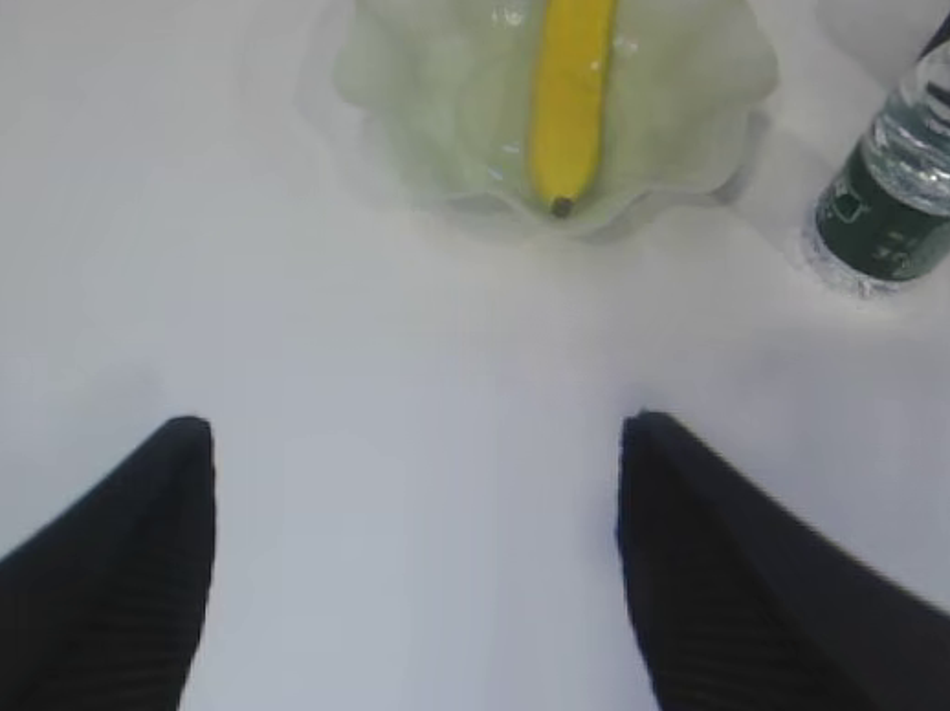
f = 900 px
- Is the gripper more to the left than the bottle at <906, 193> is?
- yep
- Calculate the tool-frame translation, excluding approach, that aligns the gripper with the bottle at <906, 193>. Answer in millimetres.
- right by 202 mm and down by 42 mm
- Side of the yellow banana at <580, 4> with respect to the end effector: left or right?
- right
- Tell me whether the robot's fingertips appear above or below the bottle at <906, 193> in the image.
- below
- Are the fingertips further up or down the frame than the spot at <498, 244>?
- down
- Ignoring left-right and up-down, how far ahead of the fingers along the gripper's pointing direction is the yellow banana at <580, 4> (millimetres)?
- ~393 mm
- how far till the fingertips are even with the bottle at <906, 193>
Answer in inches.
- ~10.0 in
